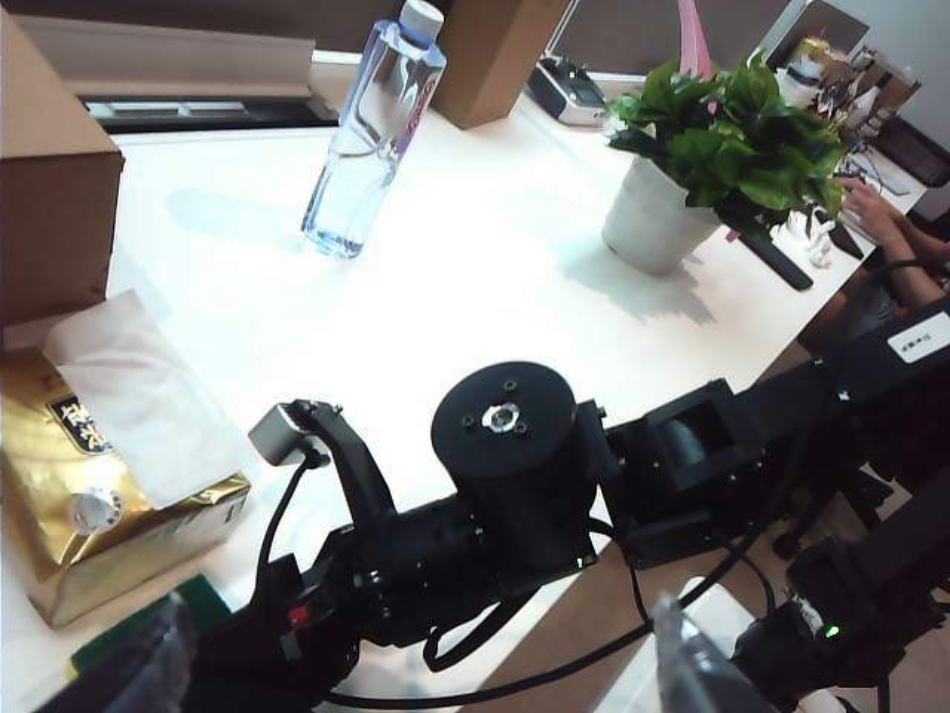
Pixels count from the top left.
- Tell me if the gripper is on the right or left side of the tissue pack as shown in the photo.
- right
- Which side of the image should the box at <61, 164> move toward to become horizontally centred?
- right
- To land on the tissue pack, should the box at <61, 164> move up or down on screen?
- down
